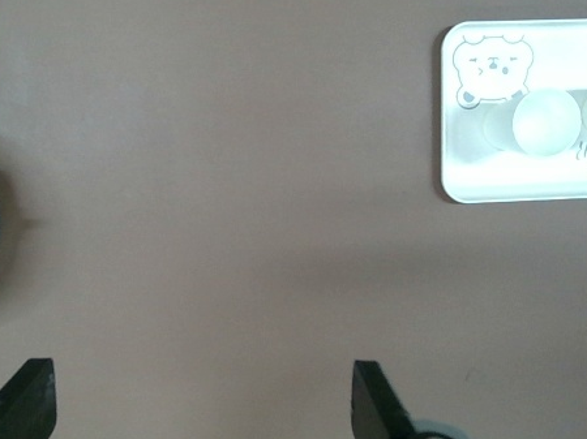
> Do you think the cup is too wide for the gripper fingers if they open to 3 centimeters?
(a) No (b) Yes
b
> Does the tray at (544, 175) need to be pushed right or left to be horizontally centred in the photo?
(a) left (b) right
a
